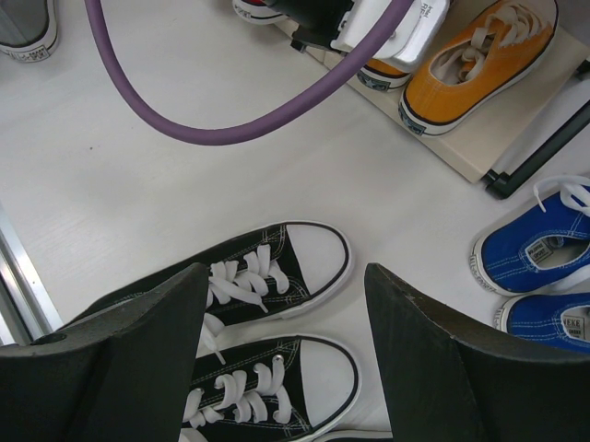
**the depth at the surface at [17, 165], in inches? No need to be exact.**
Estimated at 15 inches.

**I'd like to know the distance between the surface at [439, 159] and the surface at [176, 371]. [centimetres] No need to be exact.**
They're about 38 centimetres apart.

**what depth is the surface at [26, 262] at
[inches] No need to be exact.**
Around 14 inches.

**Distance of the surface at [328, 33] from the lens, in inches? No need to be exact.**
Roughly 10 inches.

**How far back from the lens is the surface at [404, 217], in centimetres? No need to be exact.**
It's 39 centimetres away.

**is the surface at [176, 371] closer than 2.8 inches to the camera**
No.

